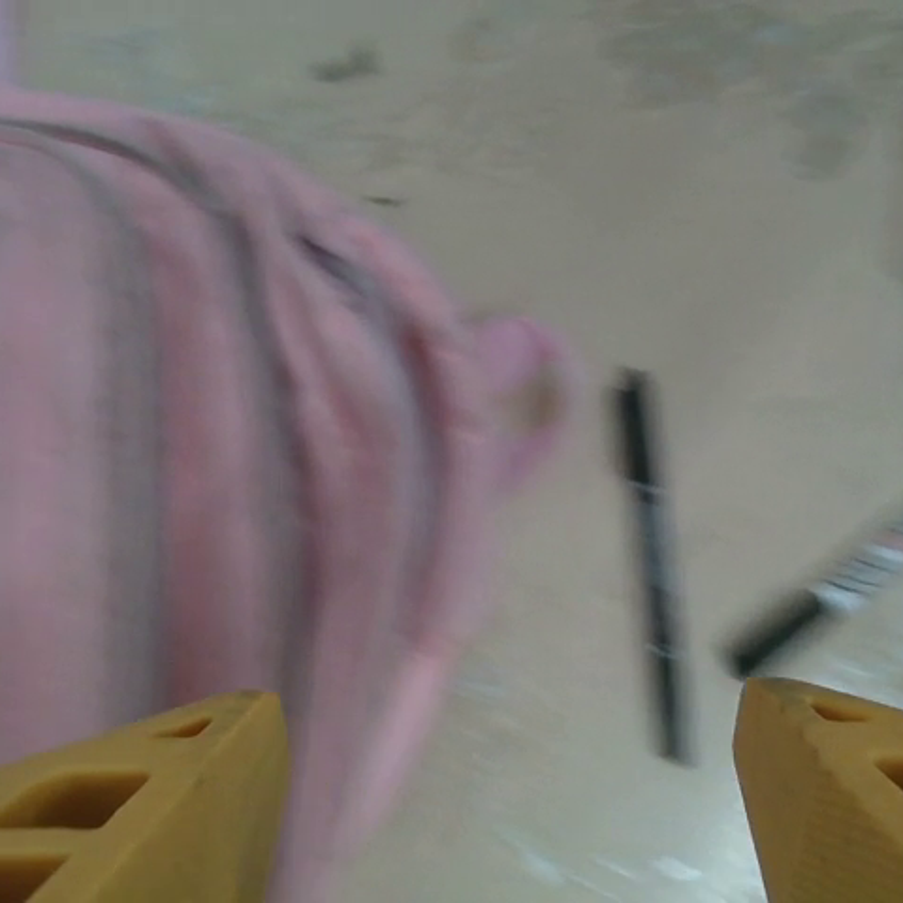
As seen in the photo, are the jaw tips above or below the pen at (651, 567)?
below
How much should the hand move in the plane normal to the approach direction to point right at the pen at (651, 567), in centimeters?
5.3 to the right, 8.2 down
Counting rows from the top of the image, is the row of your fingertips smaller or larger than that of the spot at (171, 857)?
smaller
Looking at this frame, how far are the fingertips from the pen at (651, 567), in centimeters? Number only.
17.8
